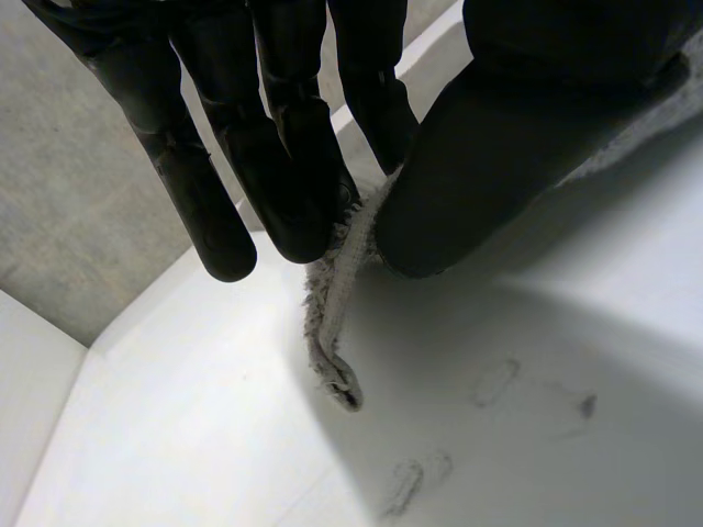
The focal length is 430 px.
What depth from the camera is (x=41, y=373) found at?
49.0cm

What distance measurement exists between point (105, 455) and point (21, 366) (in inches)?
10.26

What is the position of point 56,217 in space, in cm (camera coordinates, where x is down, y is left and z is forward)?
(-6.5, 39.0, 56.3)

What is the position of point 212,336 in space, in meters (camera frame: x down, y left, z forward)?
(0.053, 0.107, 0.329)

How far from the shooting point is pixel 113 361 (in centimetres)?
46.1

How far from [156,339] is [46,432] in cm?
15.2

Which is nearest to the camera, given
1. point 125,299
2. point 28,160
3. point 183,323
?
point 183,323

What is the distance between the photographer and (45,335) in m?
0.549

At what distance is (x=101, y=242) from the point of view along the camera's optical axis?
589 millimetres

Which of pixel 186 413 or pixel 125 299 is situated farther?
pixel 125 299

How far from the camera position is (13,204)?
543mm

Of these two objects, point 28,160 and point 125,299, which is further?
point 125,299

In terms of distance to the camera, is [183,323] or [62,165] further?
[62,165]

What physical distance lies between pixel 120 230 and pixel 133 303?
106 mm

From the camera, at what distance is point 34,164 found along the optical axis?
540mm

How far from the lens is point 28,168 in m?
0.539

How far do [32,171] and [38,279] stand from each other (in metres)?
0.142

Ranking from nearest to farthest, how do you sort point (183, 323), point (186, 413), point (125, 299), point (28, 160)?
point (186, 413), point (183, 323), point (28, 160), point (125, 299)

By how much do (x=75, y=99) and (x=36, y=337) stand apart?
303 mm

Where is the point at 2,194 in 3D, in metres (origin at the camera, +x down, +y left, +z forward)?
(-0.091, 0.439, 0.536)

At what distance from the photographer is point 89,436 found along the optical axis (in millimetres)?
352

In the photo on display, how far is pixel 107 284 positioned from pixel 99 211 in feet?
0.342

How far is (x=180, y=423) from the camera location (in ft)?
0.862
